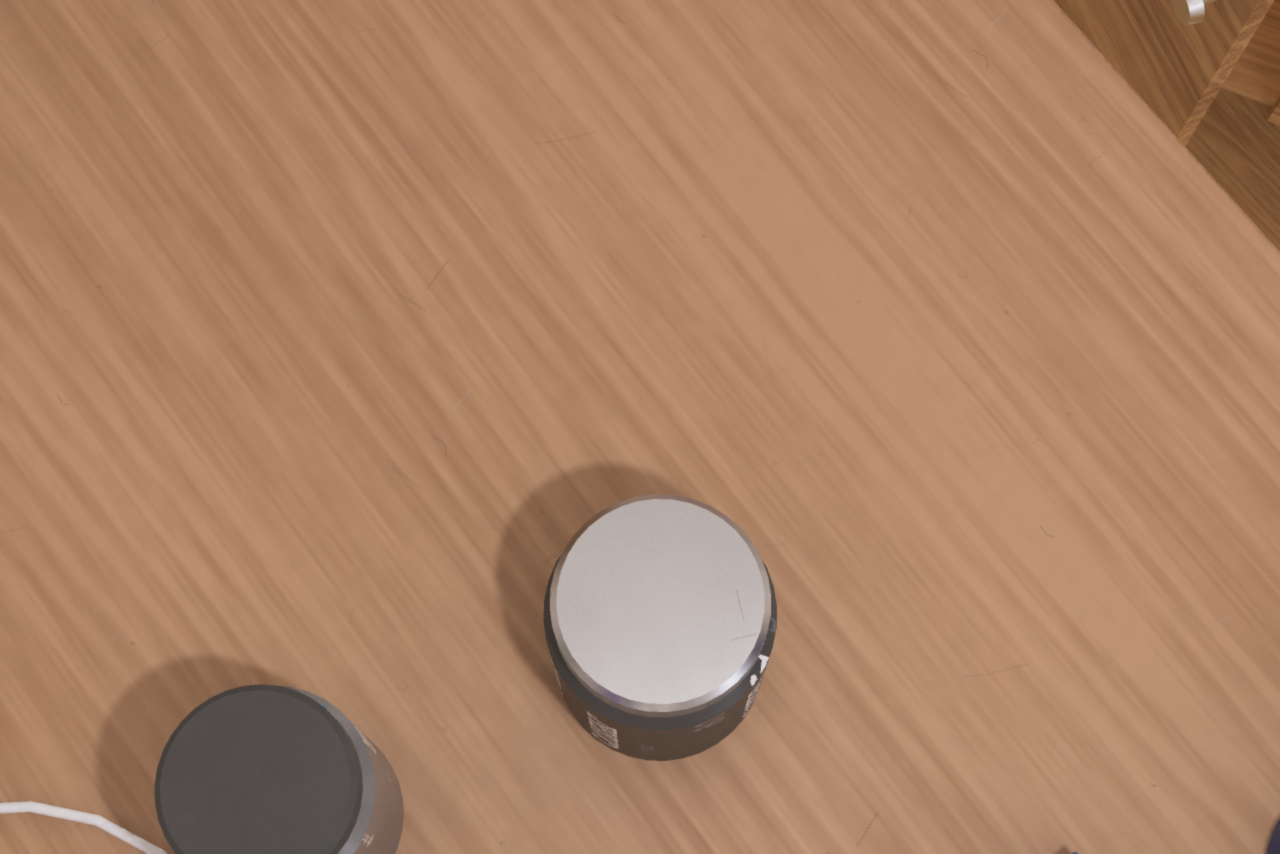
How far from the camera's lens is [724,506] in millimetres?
706

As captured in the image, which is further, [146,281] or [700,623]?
[146,281]

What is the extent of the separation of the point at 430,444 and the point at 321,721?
149 mm

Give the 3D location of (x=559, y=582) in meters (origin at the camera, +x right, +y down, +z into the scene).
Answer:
(-0.023, 0.045, 0.596)

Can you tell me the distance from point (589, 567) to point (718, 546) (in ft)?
0.125

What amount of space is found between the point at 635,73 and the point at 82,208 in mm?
206

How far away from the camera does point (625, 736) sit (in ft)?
2.066

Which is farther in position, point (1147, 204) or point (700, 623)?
point (1147, 204)

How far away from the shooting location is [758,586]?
595 millimetres

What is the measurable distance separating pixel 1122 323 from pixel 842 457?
0.111m

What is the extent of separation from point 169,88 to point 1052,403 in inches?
13.33

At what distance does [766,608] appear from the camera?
1.949 ft

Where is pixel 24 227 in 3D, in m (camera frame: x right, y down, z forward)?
(-0.221, -0.072, 0.736)

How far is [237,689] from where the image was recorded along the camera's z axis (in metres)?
0.591

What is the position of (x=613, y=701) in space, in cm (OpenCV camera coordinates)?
(-0.8, 7.9, 58.8)

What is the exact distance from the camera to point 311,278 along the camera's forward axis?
730 mm

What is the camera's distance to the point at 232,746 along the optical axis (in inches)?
23.03

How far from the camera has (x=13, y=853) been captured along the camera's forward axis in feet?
2.214

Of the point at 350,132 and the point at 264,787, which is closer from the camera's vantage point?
the point at 264,787

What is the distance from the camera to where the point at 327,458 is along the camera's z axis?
0.712 metres

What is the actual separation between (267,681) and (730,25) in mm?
290
